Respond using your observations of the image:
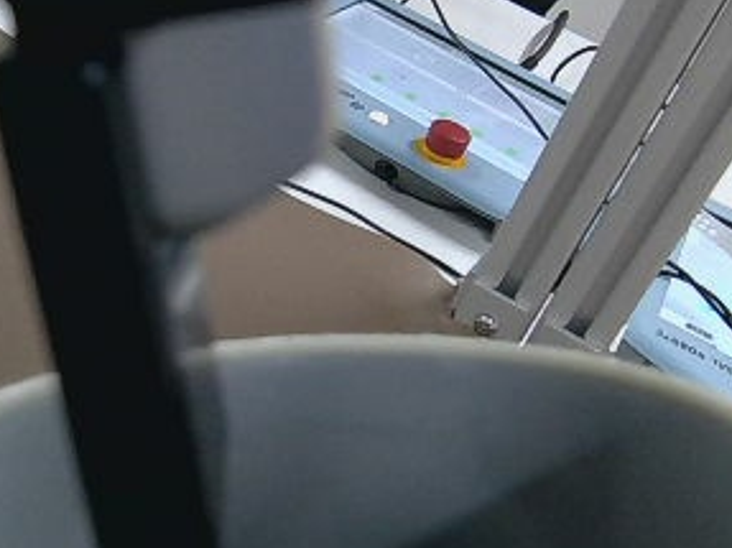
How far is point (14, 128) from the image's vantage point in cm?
7.1

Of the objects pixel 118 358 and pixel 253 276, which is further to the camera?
pixel 253 276

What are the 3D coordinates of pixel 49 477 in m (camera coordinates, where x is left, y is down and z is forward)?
(0.034, 0.022, 0.126)

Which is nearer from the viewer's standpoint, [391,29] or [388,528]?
[388,528]

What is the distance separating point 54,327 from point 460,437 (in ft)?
0.239

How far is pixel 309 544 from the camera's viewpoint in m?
0.146

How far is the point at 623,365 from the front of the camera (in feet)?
0.430

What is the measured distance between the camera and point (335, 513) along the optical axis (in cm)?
14.6

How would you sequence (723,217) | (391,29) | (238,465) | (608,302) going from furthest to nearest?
(391,29) > (723,217) > (608,302) > (238,465)

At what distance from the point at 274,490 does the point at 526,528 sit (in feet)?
0.099

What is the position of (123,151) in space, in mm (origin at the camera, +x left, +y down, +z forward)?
(15, -8, 73)

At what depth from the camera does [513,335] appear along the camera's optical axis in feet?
1.664

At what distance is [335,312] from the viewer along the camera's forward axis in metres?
0.496

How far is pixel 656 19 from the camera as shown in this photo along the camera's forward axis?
0.434 m

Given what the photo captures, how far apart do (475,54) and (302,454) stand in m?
0.850

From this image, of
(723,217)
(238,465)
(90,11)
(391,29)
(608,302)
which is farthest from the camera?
(391,29)

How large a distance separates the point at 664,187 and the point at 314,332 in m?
0.148

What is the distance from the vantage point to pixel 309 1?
0.255 feet

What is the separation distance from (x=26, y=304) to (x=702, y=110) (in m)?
0.256

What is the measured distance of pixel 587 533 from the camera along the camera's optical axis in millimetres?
135

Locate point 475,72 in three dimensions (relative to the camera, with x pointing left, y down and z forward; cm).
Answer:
(-8.4, -15.7, 94.3)

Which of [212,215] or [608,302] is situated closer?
[212,215]
